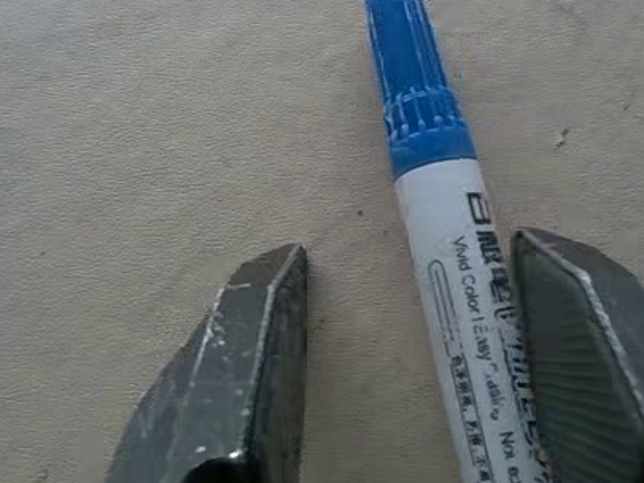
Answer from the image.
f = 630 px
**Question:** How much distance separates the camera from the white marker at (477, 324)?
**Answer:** Approx. 8.9 cm

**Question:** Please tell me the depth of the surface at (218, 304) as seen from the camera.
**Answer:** Approx. 7.6 cm

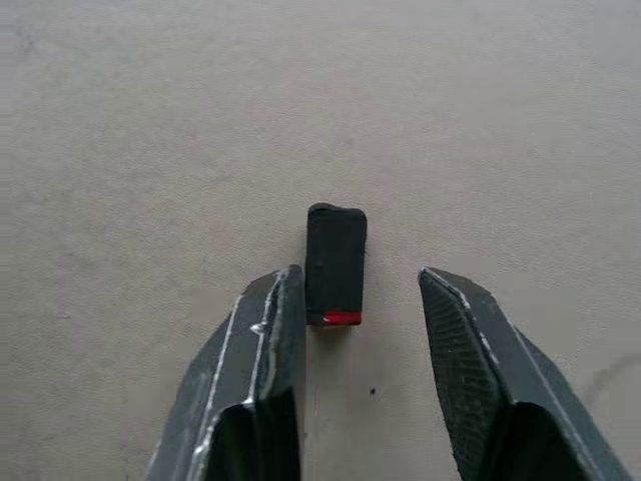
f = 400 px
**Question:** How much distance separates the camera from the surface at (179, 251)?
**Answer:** Approx. 11.4 cm

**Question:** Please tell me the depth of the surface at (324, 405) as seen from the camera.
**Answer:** Approx. 10.6 cm

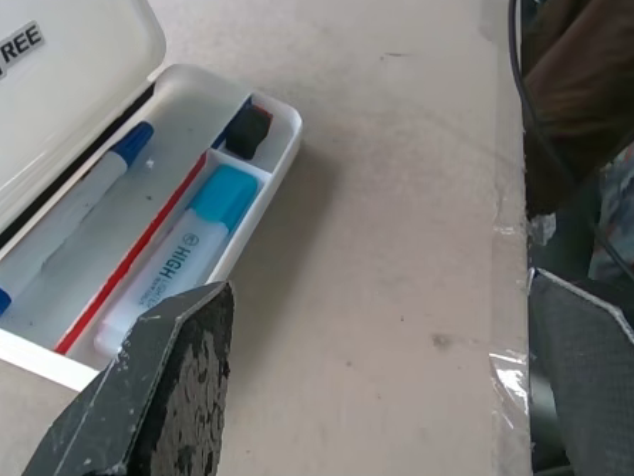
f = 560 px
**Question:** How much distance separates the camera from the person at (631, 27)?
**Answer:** Approx. 93.6 cm

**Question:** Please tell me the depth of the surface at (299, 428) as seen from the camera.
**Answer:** Approx. 21.0 cm

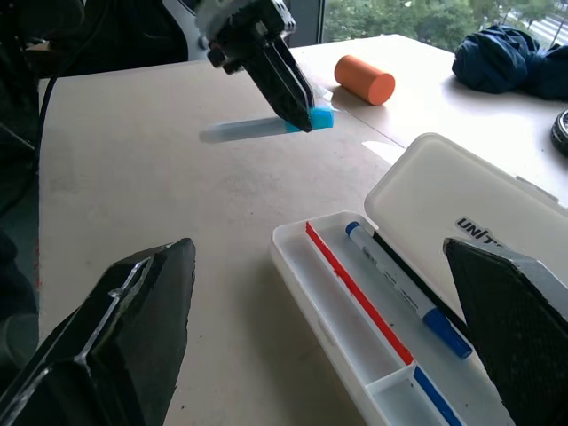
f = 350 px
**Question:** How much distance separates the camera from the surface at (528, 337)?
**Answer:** Approx. 6.7 cm

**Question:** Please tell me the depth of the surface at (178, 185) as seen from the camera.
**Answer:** Approx. 34.5 cm

